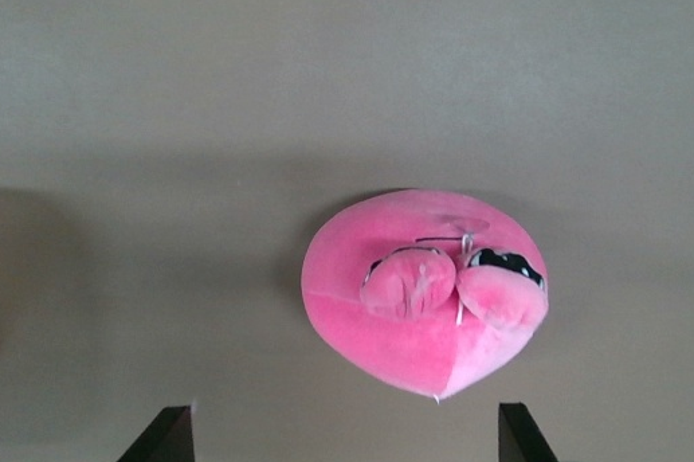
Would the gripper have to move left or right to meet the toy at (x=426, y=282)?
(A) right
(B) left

A

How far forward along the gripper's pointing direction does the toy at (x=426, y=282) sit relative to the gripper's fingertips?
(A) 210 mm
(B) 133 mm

B

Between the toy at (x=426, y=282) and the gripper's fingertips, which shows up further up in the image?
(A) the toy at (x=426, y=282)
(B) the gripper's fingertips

A

